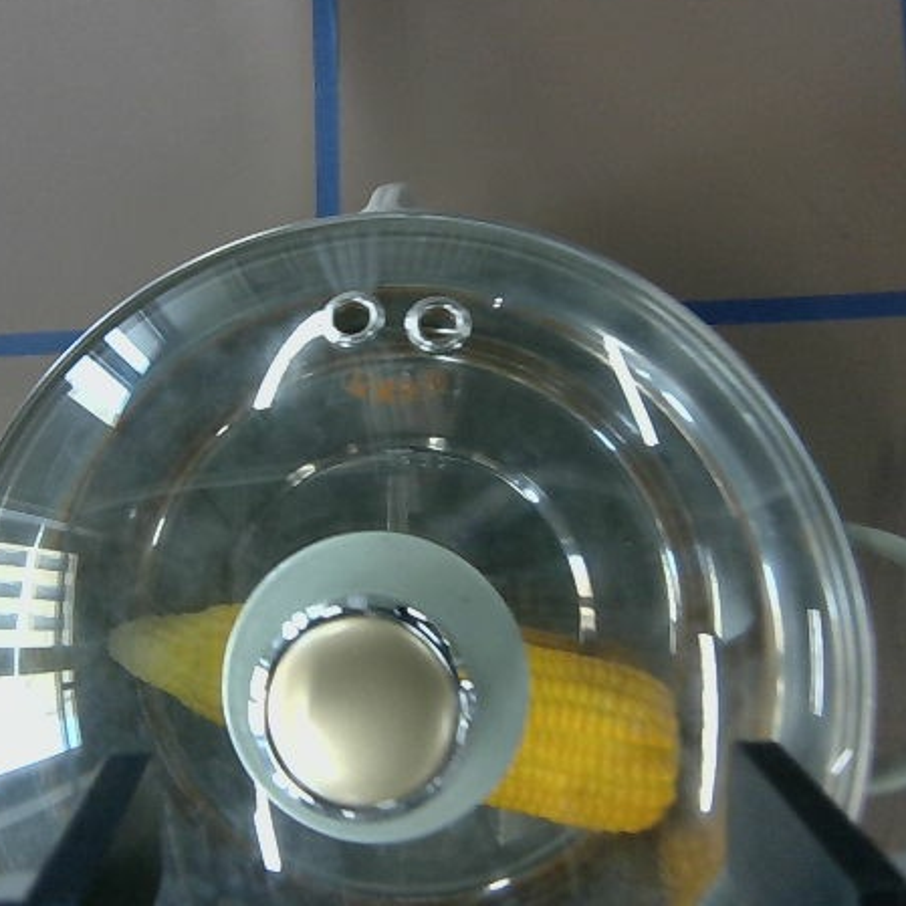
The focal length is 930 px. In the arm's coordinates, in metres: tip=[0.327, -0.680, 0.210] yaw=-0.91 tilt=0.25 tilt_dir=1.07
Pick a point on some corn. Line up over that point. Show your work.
Corn: at (596, 759)
Going straight down, the gripper lands at: (438, 754)
Offset right in the picture ≈ 0.038 m
Offset up in the picture ≈ -0.019 m
Picture right, in the arm's axes = (cos(yaw), sin(yaw)) = (cos(-0.91), sin(-0.91)) = (0.614, -0.790)
Picture up, in the arm's axes = (-sin(yaw), cos(yaw)) = (0.790, 0.614)
Move = offset right × picture right + offset up × picture up = 0.038 × (0.614, -0.790) + (-0.019) × (0.790, 0.614) = (0.008, -0.042) m
Target = tip + move = (0.327, -0.680) + (0.008, -0.042) = (0.335, -0.722) m
Distance to move = √(0.008² + (-0.042)²) = 0.043 m
Lined up to begin with (within 0.02 m)? 0.043 ≥ 0.02, so no
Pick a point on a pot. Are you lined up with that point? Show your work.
Pot: at (354, 632)
Going straight down, the gripper lands at: (438, 754)
Offset right in the picture ≈ -0.015 m
Offset up in the picture ≈ 0.022 m
Picture right, in the arm's axes = (cos(yaw), sin(yaw)) = (cos(-0.91), sin(-0.91)) = (0.614, -0.790)
Picture up, in the arm's axes = (-sin(yaw), cos(yaw)) = (0.790, 0.614)
Move = offset right × picture right + offset up × picture up = -0.015 × (0.614, -0.790) + 0.022 × (0.790, 0.614) = (0.008, 0.025) m
Target = tip + move = (0.327, -0.680) + (0.008, 0.025) = (0.335, -0.655) m
Distance to move = √(0.008² + 0.025²) = 0.026 m
Lined up (within 0.02 m)? 0.026 ≥ 0.02, so no
